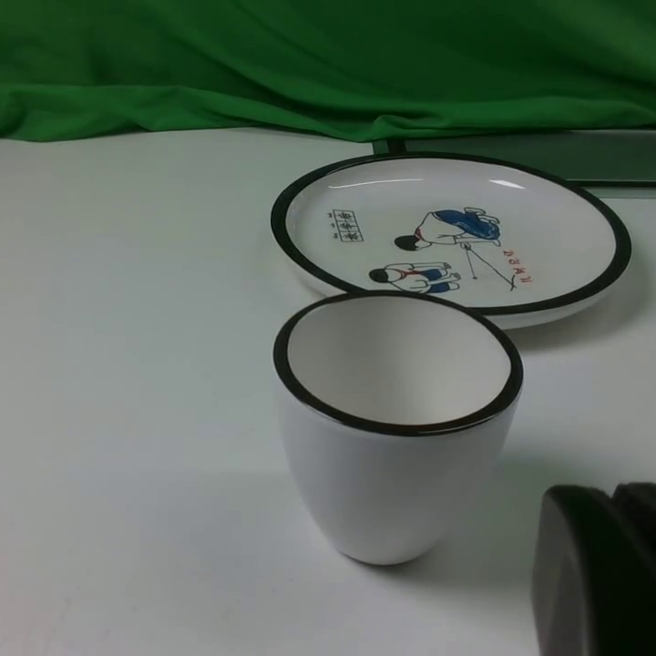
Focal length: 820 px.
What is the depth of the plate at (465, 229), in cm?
43.7
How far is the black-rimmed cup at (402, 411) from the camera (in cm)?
27.5
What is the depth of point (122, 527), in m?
0.303
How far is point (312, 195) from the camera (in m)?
0.492
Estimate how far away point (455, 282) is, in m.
0.432
